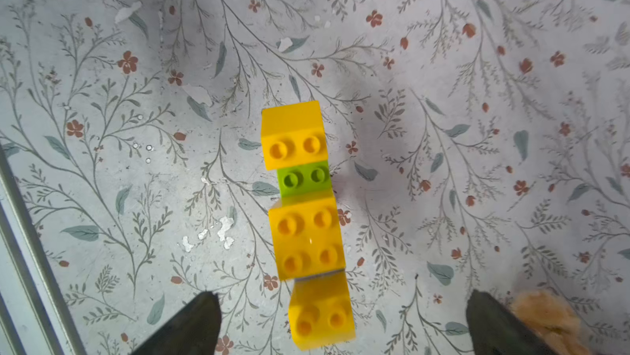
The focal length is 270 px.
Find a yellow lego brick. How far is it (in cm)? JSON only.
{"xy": [293, 140], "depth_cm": 13.3}
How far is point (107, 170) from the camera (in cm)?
26.0
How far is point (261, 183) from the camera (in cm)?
27.4
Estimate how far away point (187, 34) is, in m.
0.267
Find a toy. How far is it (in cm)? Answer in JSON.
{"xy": [304, 220], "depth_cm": 12.3}
